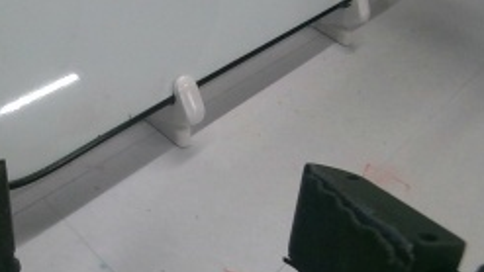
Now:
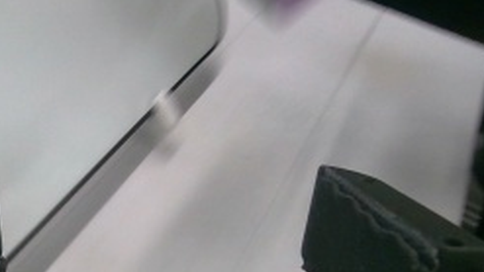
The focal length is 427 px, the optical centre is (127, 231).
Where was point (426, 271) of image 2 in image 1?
on the gripper
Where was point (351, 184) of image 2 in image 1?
on the gripper
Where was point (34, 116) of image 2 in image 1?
out of view
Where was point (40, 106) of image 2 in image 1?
out of view
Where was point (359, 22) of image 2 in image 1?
out of view
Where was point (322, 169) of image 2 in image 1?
on the gripper
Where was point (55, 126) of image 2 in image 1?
out of view
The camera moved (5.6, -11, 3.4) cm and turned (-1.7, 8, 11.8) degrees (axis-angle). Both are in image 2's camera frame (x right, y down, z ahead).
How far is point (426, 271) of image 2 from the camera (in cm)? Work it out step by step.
Match in image 1: it moves with the camera, so can't triangulate
Depth ≈ 7.1 cm
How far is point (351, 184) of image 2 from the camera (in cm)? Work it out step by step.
Match in image 1: it moves with the camera, so can't triangulate
Depth ≈ 9.2 cm
